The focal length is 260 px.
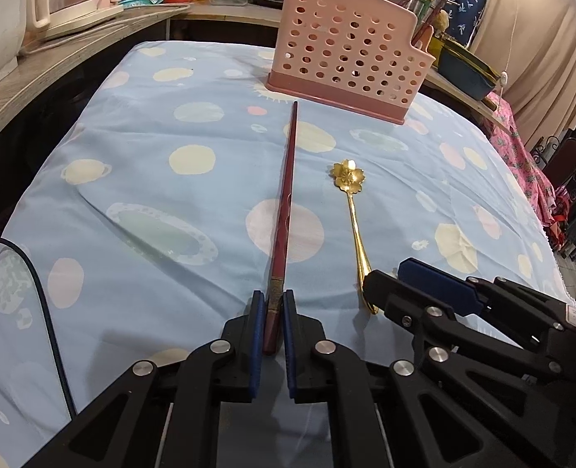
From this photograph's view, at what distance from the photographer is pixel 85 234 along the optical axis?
0.117m

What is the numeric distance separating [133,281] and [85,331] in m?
0.040

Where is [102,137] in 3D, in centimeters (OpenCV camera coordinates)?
(-15.8, -8.3, 16.3)

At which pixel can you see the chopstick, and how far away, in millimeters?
(286, 195), 166 millimeters

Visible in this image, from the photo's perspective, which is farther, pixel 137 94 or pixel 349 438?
pixel 137 94

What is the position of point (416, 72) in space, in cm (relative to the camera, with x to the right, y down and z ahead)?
(15.8, -19.2, 23.1)

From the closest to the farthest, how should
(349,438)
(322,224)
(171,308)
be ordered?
(349,438), (171,308), (322,224)

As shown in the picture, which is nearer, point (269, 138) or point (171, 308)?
point (171, 308)

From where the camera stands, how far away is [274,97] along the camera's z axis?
248 mm

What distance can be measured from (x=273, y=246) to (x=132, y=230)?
0.275 feet

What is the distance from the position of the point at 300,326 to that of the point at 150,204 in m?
0.115

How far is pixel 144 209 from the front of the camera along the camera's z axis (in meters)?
0.137

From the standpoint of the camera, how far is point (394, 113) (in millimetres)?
280

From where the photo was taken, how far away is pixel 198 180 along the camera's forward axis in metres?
0.160

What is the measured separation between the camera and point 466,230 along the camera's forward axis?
201 mm

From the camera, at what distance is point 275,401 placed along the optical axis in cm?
9.9

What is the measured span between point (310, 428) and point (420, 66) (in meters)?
0.345

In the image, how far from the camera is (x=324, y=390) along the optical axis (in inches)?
2.62
